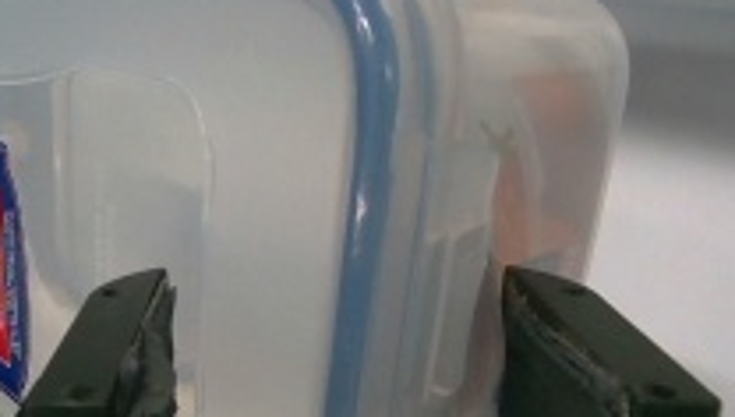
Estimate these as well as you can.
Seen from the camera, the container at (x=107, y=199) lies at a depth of 112 mm.
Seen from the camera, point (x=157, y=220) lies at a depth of 101 mm.
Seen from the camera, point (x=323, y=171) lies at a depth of 78 mm.
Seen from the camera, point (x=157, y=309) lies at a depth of 85 mm.
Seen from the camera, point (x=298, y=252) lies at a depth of 82 mm.
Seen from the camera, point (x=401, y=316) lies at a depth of 79 mm.
